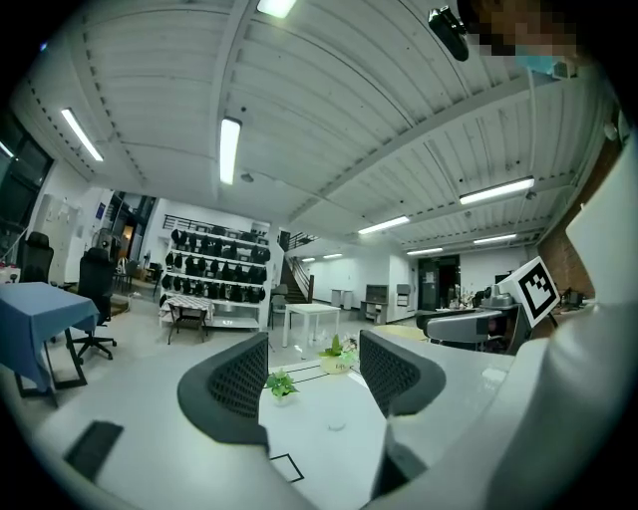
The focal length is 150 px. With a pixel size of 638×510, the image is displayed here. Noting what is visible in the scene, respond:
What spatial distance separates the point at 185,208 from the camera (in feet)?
17.809

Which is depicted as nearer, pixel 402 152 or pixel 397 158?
pixel 402 152

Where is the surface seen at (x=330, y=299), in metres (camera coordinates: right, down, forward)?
(0.536, 1.707, 6.034)

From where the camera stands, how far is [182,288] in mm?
2207

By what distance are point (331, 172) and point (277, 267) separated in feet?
13.276

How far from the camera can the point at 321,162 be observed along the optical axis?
2.052 m

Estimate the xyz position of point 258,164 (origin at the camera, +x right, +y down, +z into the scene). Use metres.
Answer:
(-0.947, -1.507, 2.125)

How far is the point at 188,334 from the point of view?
2.003 meters

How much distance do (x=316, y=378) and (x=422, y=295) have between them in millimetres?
6971

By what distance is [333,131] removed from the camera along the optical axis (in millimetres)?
1513

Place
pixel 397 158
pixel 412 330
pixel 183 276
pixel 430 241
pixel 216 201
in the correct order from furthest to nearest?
pixel 430 241, pixel 216 201, pixel 183 276, pixel 397 158, pixel 412 330

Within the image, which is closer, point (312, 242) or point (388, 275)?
point (388, 275)

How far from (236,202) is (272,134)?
2.229 metres

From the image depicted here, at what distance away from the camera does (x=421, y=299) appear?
5.667 meters

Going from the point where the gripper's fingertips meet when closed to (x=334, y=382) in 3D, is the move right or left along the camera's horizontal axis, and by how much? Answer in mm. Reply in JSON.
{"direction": "right", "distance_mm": 57}

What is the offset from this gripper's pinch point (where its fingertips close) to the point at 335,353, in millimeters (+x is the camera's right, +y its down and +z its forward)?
(65, 330, 435)

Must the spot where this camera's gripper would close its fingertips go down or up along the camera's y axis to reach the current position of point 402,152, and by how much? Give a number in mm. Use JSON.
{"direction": "up", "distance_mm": 1339}

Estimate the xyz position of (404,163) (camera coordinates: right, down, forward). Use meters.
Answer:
(1.264, -1.372, 1.810)

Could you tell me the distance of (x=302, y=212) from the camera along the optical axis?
3.411 meters

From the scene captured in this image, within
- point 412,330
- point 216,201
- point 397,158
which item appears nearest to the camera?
point 412,330

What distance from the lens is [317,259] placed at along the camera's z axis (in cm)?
629.7

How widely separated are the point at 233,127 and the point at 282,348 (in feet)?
10.324

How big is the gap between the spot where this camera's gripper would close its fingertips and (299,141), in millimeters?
2247

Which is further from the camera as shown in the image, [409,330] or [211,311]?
[211,311]

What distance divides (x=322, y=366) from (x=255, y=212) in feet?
12.243

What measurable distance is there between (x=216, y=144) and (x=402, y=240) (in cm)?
558.4

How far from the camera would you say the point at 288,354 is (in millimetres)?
2170
